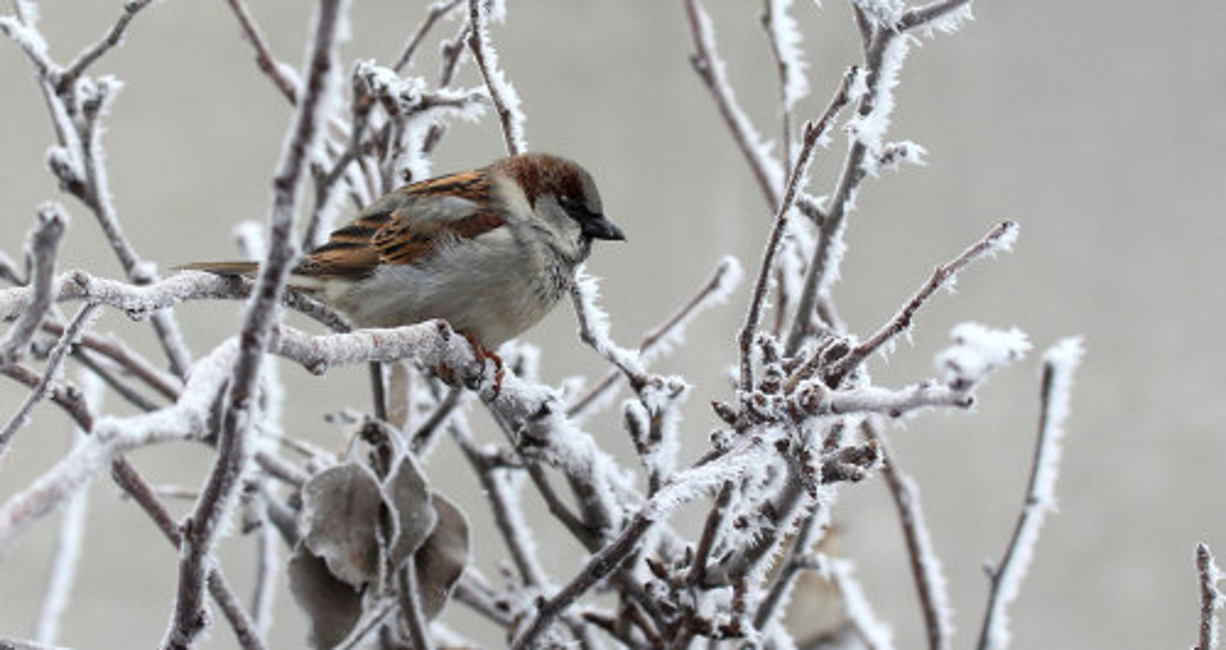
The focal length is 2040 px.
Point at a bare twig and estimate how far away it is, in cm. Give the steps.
Pixel: (783, 226)
Opposite edges: (741, 388), (852, 69)
Apparent size = √((852 − 741)² + (388 − 69)²) = 338 px
Physical size ≈ 9.2 cm
Depth = focal length × physical size ÷ apparent size = 2040 × 9.2 ÷ 338 = 55.5 cm
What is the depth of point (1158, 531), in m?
1.060
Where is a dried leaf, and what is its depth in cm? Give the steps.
Pixel: (442, 558)
Opposite edges: (427, 619), (452, 504)
Apparent size = √((452 − 427)² + (619 − 504)²) = 118 px
Physical size ≈ 3.6 cm
Depth = focal length × physical size ÷ apparent size = 2040 × 3.6 ÷ 118 = 62.2 cm
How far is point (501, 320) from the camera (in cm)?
76.8
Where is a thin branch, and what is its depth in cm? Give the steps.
Pixel: (839, 199)
Opposite edges: (793, 354), (888, 30)
Apparent size = √((888 − 793)² + (354 − 30)²) = 338 px
Physical size ≈ 10.2 cm
Depth = focal length × physical size ÷ apparent size = 2040 × 10.2 ÷ 338 = 61.6 cm
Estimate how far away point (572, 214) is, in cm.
83.0
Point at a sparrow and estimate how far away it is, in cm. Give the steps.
Pixel: (459, 251)
Opposite edges: (185, 266), (611, 221)
Apparent size = √((611 − 185)² + (266 − 221)²) = 428 px
Physical size ≈ 16.5 cm
Depth = focal length × physical size ÷ apparent size = 2040 × 16.5 ÷ 428 = 78.6 cm
